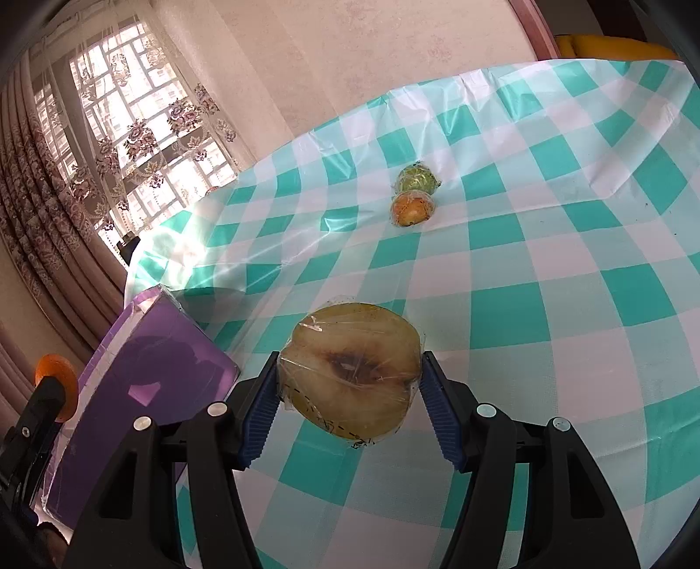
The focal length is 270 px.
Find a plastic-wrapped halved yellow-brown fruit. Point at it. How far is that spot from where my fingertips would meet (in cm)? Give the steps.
Where the fingertips would meet: at (354, 364), depth ≈ 12.9 cm
Plastic-wrapped halved yellow-brown fruit: at (350, 372), depth ≈ 10.6 cm
Ahead = object depth − fingertip depth = 10.6 − 12.9 = -2.3 cm
Right of the fingertips ≈ -0.2 cm
Down from the fingertips ≈ -0.3 cm
Distance = √(ahead² + right² + down²) = √((-2.3)² + (-0.2)² + (-0.3)²) = 2.3 cm
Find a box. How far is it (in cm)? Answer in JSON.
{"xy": [153, 363], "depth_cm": 18.1}
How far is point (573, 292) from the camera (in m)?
0.14
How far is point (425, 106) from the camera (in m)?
0.33
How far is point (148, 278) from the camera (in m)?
0.37
